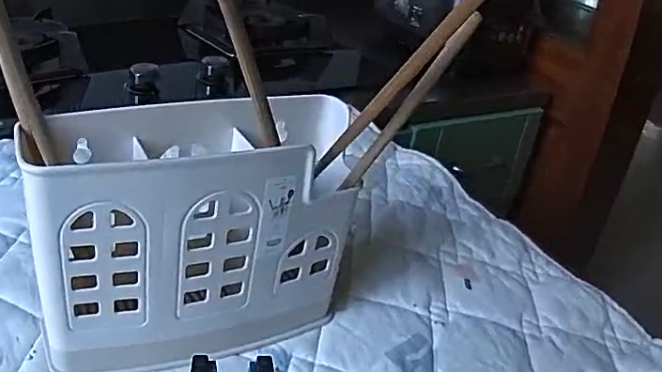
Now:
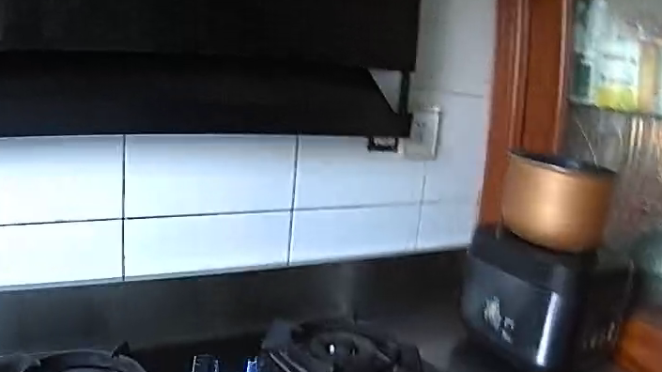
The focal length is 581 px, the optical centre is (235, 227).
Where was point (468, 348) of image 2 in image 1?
[382, 43]
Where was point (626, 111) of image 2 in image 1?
out of view
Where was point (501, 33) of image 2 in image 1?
out of view
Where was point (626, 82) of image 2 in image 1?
out of view
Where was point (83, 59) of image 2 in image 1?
out of view
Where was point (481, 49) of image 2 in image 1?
out of view
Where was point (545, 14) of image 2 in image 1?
out of view
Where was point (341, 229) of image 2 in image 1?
out of view
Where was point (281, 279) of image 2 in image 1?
out of view
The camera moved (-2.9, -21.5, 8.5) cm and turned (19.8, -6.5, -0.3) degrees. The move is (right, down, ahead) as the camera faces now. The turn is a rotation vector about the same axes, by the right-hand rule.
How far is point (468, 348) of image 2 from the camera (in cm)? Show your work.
Same point in image 1: (382, 43)
Lens distortion: too large to triangulate
Depth by eye ≈ 103.5 cm
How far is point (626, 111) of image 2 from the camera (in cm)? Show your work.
Same point in image 1: out of view, so can't triangulate
Depth by eye ≈ 97.8 cm
